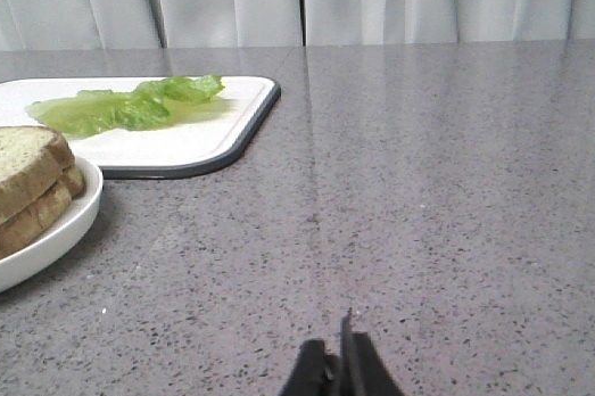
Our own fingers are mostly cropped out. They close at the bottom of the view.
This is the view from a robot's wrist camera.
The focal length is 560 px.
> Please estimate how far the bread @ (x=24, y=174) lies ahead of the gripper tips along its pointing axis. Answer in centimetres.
19.2
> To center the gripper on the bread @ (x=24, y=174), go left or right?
left
